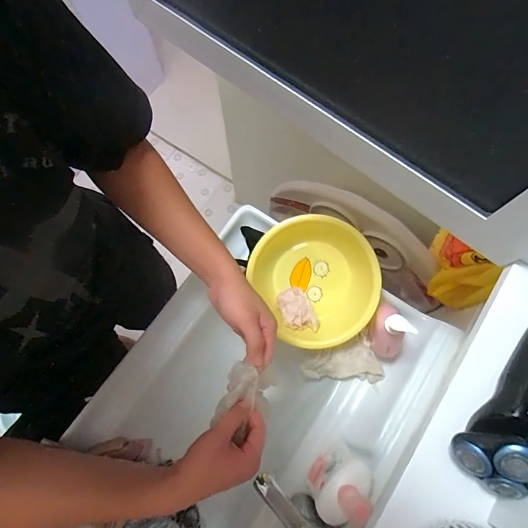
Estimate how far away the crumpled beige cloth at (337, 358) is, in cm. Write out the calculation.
Opposite edges: (305, 376), (372, 351)
Physical span ≈ 13.7 cm
Span in pixels = √((372 - 305)² + (376 - 351)²) = 72 px
Focal length ≈ 350 px
Depth = focal length × physical span / span in pixels = 350 × 13.7 / 72 = 66.6 cm
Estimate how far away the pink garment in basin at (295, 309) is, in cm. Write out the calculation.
Opposite edges: (295, 287), (314, 331)
Physical span ≈ 9.0 cm
Span in pixels = √((314 - 295)² + (331 - 287)²) = 48 px
Depth = focal length × physical span / span in pixels = 350 × 9.0 / 48 = 65.6 cm
